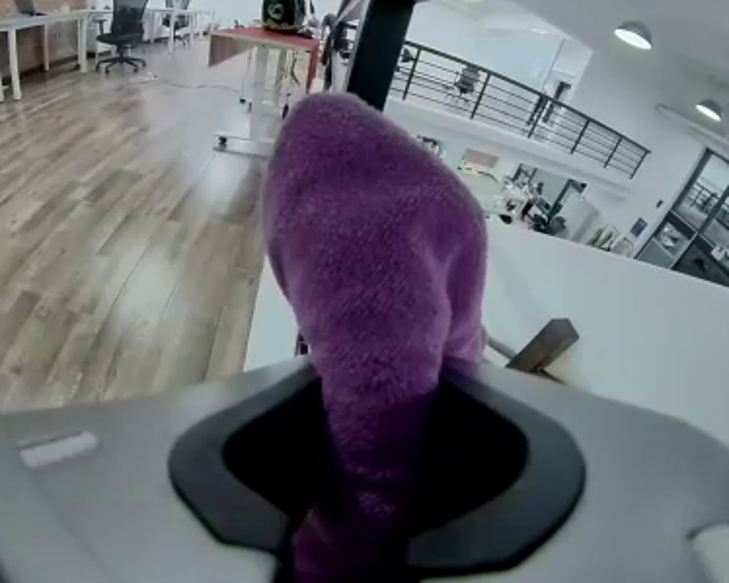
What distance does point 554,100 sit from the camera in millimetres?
3806

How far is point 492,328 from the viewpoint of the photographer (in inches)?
87.33

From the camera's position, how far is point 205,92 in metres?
2.463

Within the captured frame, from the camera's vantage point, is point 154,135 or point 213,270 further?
point 154,135

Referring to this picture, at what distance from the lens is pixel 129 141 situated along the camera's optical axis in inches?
60.35

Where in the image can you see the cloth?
(377, 238)

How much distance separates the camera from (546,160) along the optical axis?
460.6 cm

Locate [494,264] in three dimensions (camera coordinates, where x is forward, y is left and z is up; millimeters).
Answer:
(2241, -1037, 187)

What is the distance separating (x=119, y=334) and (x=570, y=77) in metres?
6.973

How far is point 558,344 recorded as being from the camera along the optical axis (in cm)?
149.8

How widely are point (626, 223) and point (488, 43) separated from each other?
6.138m

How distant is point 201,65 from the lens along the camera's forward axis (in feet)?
10.828

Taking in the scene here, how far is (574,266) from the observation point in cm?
150.9

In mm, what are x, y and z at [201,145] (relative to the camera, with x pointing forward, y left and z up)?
(1722, 1152, 947)

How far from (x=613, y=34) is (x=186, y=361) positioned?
6.747 metres

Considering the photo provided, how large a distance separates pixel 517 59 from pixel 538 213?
15.473 ft

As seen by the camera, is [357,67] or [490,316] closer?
[357,67]

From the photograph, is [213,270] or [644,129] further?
[644,129]
